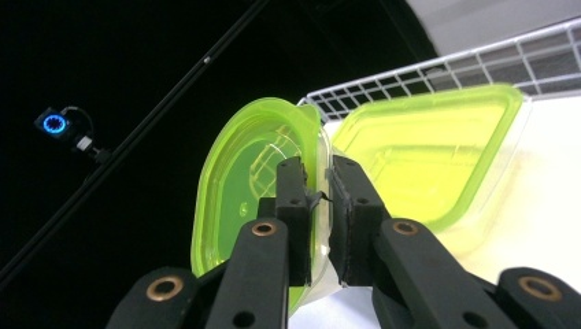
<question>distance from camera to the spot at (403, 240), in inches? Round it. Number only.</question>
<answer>3</answer>
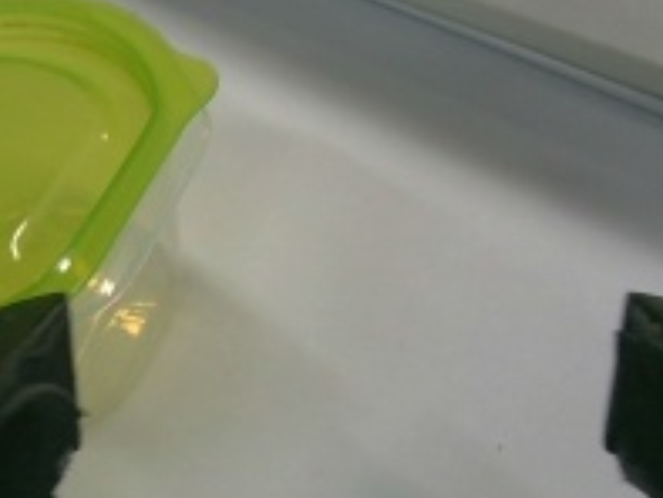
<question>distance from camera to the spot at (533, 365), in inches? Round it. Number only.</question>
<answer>7</answer>
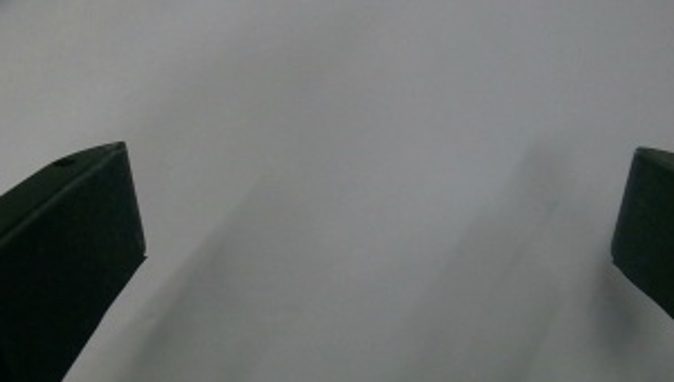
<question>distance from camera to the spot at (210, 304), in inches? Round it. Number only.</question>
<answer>4</answer>
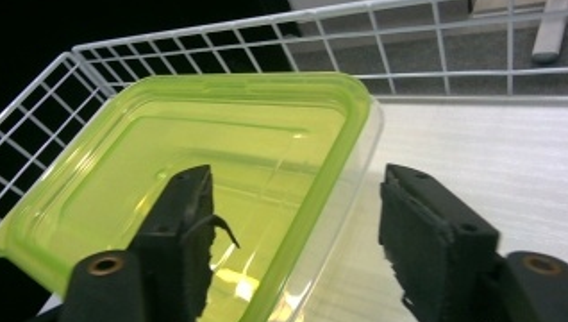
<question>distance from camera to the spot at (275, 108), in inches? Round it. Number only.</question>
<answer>6</answer>
